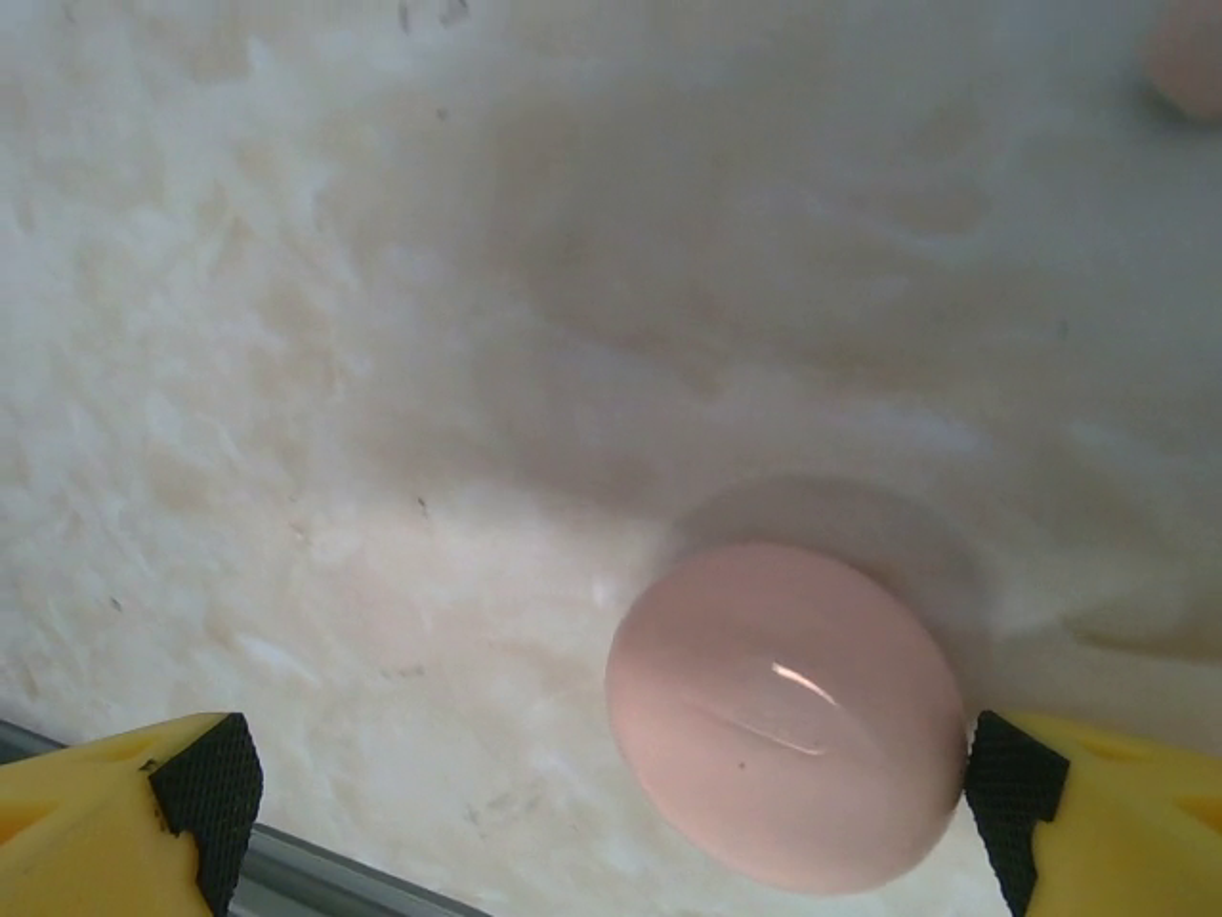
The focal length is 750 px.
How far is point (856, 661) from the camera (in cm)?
9.9
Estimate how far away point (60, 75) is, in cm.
15.8
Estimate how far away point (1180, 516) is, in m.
0.08
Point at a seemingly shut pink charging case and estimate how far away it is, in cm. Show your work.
Position in the image: (787, 711)
Opposite edges: (634, 602), (943, 829)
Size in pixels = sqrt((943 - 634)^2 + (829 - 602)^2) = 383 px
Physical size: about 5.2 cm
Distance = focal length * physical size / size in pixels = 750 * 5.2 / 383 = 10.2 cm
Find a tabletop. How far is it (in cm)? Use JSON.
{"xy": [382, 383], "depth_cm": 13.7}
